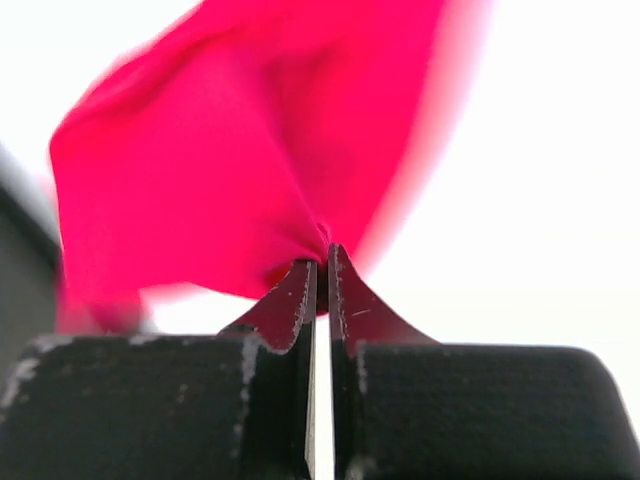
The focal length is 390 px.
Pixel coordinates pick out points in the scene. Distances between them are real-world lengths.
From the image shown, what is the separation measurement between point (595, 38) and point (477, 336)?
272mm

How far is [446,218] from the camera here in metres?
0.323

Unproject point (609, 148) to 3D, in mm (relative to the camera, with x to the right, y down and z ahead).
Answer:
(247, -82, 335)

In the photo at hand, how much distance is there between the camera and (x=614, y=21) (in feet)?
1.075

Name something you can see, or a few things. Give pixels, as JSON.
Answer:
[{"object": "red t-shirt", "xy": [250, 150]}]

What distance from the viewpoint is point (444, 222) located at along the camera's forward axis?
1.061ft

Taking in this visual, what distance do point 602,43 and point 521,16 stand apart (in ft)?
0.262

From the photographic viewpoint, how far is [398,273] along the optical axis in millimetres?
320

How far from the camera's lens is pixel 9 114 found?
0.293 metres

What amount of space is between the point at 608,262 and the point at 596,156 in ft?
0.304

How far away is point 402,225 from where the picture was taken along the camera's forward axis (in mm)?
317

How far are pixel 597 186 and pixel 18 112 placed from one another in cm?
47.3

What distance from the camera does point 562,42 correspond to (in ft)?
1.067

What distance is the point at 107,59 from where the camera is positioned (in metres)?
0.298

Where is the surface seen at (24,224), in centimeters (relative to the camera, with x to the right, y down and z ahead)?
(-22.6, -1.4, 29.1)
